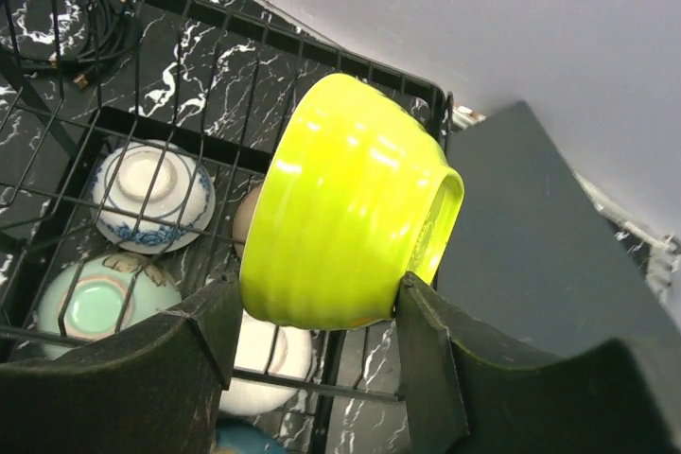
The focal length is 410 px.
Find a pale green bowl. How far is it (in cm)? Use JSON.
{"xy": [110, 271], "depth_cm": 34.2}
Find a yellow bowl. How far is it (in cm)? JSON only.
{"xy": [360, 198], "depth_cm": 12.6}
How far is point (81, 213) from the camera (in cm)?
42.2
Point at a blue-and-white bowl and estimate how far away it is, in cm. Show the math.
Location: (157, 236)
Edges: (144, 145), (163, 251)
Apparent size = √((163 - 144)² + (251 - 145)²) = 108 px
Physical size ≈ 10.2 cm
Distance = focal length · physical size / apparent size = 410 · 10.2 / 108 = 38.7 cm
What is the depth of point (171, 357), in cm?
8.2
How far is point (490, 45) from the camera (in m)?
0.52
